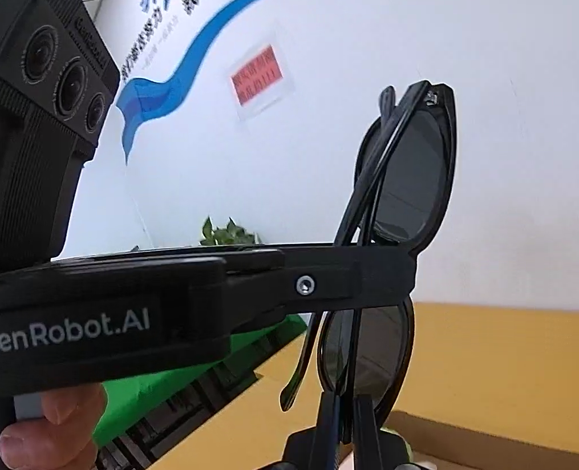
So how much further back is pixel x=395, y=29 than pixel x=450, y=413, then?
8.4 in

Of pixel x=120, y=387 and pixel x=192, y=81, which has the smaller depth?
pixel x=120, y=387

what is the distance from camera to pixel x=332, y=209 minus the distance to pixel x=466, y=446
26.3 in

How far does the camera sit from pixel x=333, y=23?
29.5 in

